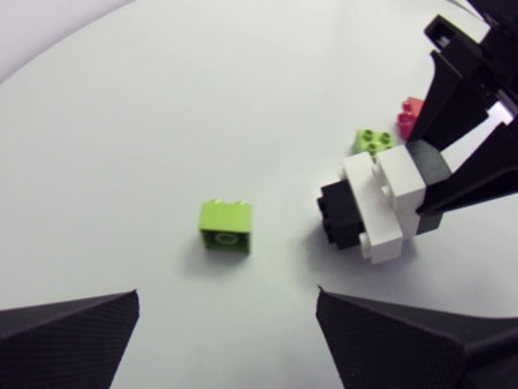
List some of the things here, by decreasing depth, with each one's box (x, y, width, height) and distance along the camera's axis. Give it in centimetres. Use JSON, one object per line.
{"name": "red toy brick", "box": [397, 97, 27, 44], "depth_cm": 22.7}
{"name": "green toy brick", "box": [354, 129, 39, 27], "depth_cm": 21.7}
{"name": "green toy brick", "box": [199, 199, 53, 54], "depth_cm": 18.0}

